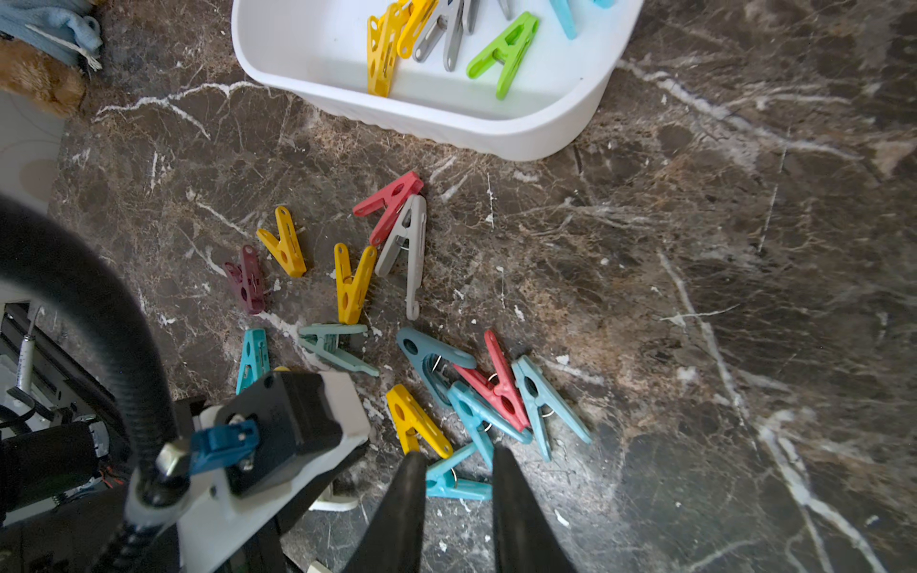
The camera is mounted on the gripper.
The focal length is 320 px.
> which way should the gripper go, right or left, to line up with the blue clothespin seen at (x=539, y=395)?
right
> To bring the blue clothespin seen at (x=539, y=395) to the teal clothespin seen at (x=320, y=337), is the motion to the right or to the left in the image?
left
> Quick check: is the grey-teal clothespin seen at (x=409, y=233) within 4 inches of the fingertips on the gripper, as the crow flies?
Nope.
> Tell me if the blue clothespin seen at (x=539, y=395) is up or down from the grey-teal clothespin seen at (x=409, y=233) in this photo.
down
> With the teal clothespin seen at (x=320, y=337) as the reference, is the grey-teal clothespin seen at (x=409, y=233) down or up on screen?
up
